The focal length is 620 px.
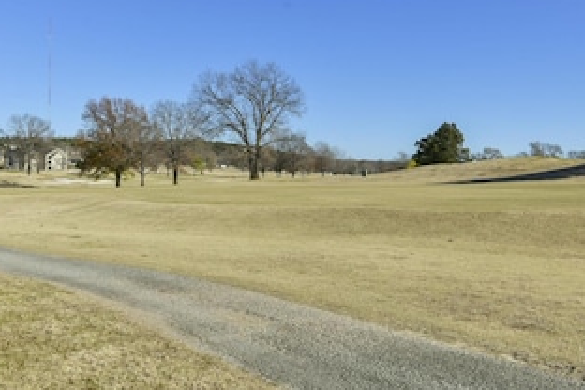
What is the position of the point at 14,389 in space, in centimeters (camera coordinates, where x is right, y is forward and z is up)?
(-254, 584, -177)

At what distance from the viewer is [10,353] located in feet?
22.8

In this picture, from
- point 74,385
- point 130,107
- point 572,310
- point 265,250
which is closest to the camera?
point 74,385

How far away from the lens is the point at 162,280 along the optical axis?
1204cm

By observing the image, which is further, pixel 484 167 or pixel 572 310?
pixel 484 167

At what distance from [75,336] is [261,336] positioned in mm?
2230

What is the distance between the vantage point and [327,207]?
2663 cm

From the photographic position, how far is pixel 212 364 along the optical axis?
6.63 meters

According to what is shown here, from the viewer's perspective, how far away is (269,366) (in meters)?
6.70

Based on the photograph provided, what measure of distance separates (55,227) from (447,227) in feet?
53.5

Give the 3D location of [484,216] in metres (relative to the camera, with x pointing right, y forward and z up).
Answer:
(6.57, 21.10, -0.73)

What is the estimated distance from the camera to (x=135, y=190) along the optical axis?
153ft

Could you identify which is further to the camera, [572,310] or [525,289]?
[525,289]

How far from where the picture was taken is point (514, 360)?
22.1ft

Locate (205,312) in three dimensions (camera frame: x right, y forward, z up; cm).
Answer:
(-129, 934, -173)

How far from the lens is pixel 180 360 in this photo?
6704 mm

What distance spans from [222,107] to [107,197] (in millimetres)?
42756

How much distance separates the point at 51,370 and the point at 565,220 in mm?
17008

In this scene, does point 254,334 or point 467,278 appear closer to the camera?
point 254,334

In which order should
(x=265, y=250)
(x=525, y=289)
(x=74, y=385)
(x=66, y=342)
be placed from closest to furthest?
(x=74, y=385) < (x=66, y=342) < (x=525, y=289) < (x=265, y=250)

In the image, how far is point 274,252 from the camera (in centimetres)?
1693

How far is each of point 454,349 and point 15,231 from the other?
70.7 ft

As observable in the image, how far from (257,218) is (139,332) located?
17607mm
